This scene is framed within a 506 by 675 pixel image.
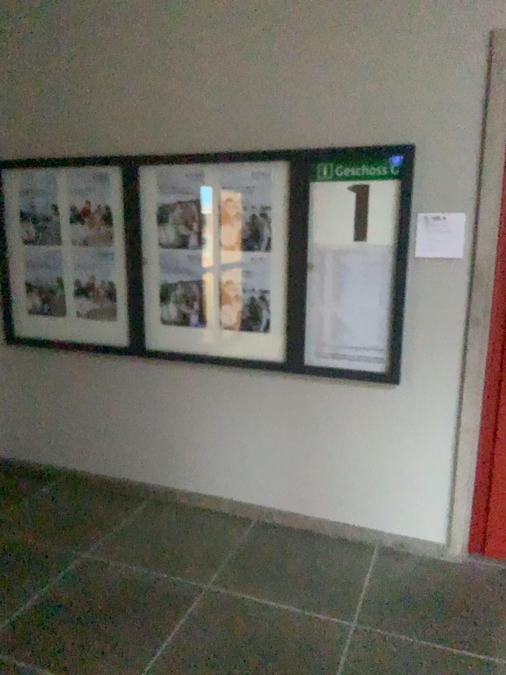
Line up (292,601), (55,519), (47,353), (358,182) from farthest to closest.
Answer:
(47,353)
(55,519)
(358,182)
(292,601)

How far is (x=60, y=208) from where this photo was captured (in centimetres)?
338

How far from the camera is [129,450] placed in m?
3.51

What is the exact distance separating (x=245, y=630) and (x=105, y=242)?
2152 millimetres

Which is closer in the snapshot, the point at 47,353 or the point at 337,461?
the point at 337,461

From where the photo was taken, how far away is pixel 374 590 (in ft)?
8.50

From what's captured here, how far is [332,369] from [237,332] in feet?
1.82

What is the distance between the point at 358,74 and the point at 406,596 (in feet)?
7.87

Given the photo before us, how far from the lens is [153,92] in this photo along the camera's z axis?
119 inches

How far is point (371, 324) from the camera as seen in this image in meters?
2.83

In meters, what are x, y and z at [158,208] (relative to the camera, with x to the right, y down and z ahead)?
(-0.52, -0.67, 3.13)

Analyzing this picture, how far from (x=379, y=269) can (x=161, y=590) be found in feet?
5.96

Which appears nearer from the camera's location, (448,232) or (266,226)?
(448,232)

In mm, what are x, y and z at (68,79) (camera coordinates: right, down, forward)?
(-1035, -1415, 3203)

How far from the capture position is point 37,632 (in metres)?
2.30

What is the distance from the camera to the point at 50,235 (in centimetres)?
344

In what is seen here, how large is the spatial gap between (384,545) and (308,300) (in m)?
1.32

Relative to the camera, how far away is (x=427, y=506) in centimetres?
288

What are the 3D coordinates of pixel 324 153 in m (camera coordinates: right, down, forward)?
(0.35, -0.85, 2.73)

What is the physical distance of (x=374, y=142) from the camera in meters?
2.68

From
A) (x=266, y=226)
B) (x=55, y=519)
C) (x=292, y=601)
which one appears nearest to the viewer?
(x=292, y=601)

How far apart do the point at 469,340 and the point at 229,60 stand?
1811mm

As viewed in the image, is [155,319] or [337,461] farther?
[155,319]
